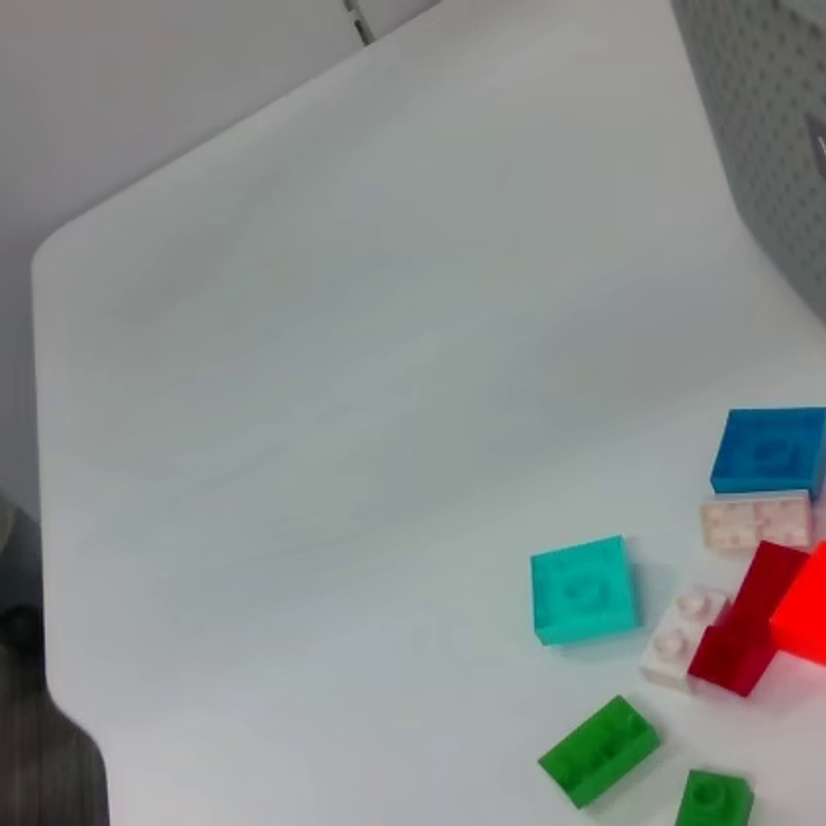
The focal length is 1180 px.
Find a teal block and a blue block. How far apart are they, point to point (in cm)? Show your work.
Teal block: pixel (584, 590), depth ≈ 38.4 cm
Blue block: pixel (770, 449), depth ≈ 38.5 cm
Difference in the image plane ≈ 7.5 cm
Depth difference = 38.5 - 38.4 = 0.1 cm
Straight-line distance = sqrt(difference in the image plane^2 + depth difference^2) = sqrt(7.5^2 + 0.1^2) = 7.5 cm
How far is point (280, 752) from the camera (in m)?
0.41
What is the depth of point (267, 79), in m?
0.71
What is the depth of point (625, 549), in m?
0.40
